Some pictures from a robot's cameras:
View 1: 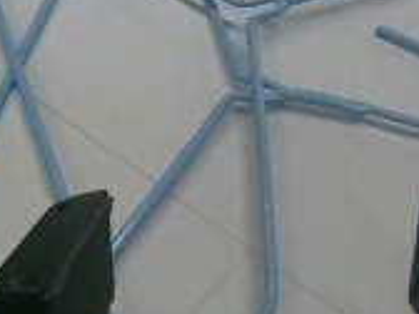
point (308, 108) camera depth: 223 mm.
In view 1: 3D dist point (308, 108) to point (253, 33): 48 mm.
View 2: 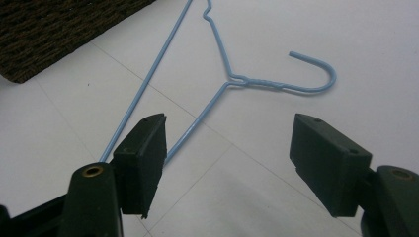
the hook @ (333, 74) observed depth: 204 mm.
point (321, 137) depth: 80 mm.
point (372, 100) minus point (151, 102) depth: -46 mm.
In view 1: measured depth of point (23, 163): 209 mm.
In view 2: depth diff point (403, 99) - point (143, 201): 106 mm.
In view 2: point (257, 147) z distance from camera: 176 mm.
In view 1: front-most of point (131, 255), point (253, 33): Point (131, 255).
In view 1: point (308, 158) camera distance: 207 mm.
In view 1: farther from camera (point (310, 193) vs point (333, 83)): Point (333, 83).
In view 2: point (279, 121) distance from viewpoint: 187 mm.
